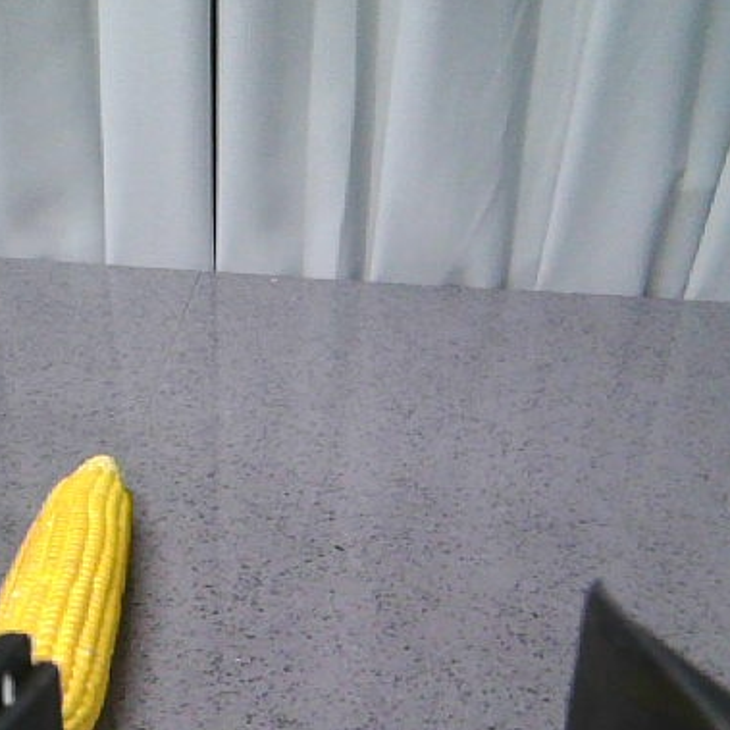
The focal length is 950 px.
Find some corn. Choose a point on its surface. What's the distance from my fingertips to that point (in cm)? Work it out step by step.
Where the fingertips would meet: pixel (317, 692), depth ≈ 11.7 cm
Corn: pixel (60, 598), depth ≈ 37.2 cm
Ahead = object depth - fingertip depth = 37.2 - 11.7 = 25.5 cm
Right of the fingertips ≈ -9.4 cm
Down from the fingertips ≈ 3.3 cm
Straight-line distance = sqrt(ahead^2 + right^2 + down^2) = sqrt(25.5^2 + (-9.4)^2 + 3.3^2) = 27.4 cm
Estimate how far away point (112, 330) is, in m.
0.687
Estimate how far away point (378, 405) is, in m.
0.612
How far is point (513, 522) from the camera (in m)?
0.508
